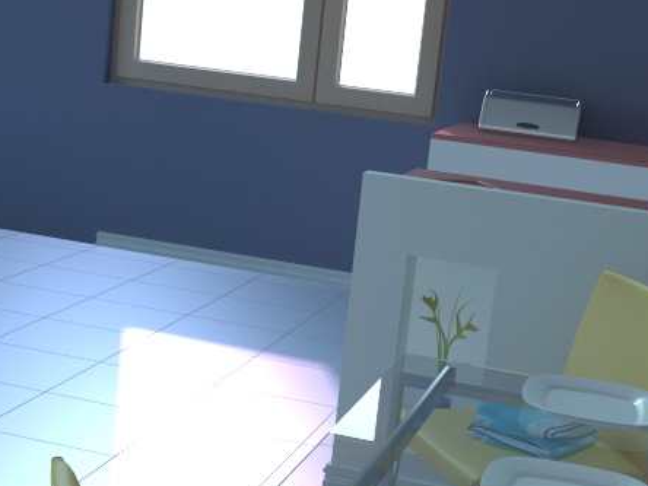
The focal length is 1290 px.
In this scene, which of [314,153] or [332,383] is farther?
[314,153]

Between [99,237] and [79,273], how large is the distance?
22.2 inches

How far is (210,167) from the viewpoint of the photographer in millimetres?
5532

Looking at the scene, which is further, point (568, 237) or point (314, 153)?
point (314, 153)

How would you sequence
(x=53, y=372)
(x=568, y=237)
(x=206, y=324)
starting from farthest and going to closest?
(x=206, y=324), (x=53, y=372), (x=568, y=237)

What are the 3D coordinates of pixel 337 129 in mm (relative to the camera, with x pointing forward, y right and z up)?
(5346, 58, 470)

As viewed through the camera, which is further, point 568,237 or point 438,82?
point 438,82

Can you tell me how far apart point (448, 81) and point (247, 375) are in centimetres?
171

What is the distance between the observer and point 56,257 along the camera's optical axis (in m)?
5.42

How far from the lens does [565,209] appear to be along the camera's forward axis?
2.93 meters

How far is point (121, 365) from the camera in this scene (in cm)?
405

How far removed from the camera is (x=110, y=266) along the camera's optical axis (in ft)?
17.6

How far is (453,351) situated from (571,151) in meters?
1.36

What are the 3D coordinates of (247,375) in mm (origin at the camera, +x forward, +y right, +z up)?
(4074, -241, -418)

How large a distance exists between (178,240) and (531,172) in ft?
5.76

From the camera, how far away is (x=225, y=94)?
5530 millimetres

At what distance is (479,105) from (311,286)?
101 cm

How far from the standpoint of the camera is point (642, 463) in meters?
1.87

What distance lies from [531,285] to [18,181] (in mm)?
3396

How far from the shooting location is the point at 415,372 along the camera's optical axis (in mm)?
2208

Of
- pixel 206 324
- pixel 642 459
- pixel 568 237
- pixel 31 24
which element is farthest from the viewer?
pixel 31 24

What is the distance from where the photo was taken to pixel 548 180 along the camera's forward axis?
453cm

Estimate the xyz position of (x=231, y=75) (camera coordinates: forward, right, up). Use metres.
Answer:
(5.49, -0.39, 0.71)
